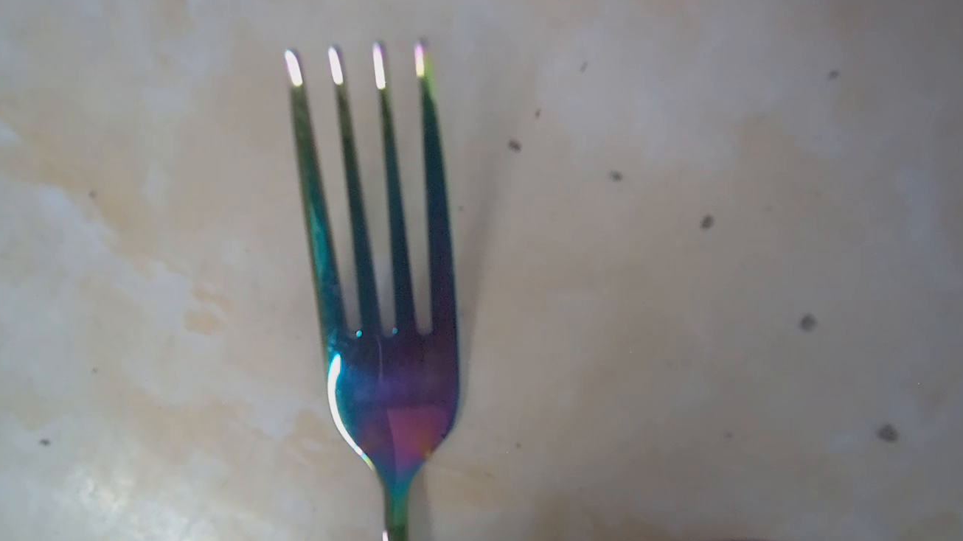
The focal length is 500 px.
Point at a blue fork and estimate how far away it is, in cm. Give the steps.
Location: (394, 377)
Edge pixels: (326, 371), (457, 355)
Apparent size = √((457 − 326)² + (371 − 355)²) = 132 px
Physical size ≈ 2.3 cm
Depth = focal length × physical size ÷ apparent size = 500 × 2.3 ÷ 132 = 8.7 cm
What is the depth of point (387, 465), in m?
0.09
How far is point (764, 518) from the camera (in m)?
0.09
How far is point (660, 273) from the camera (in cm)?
8.4
